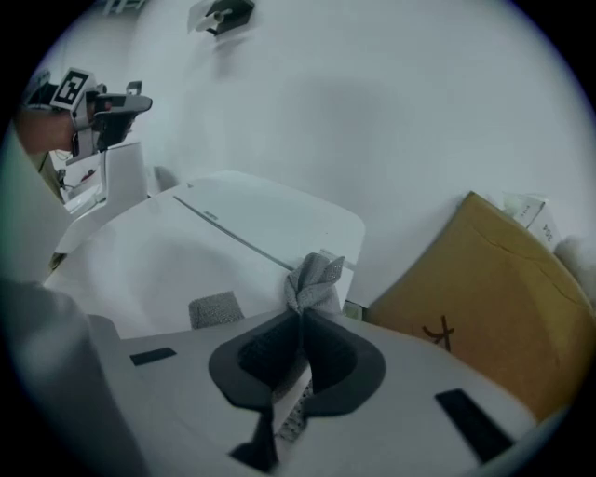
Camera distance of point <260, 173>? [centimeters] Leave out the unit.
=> 44.9
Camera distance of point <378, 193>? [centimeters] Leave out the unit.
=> 34.3
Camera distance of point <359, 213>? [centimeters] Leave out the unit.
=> 39.6
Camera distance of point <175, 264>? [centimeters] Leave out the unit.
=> 12.9
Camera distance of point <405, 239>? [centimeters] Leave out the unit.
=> 37.6
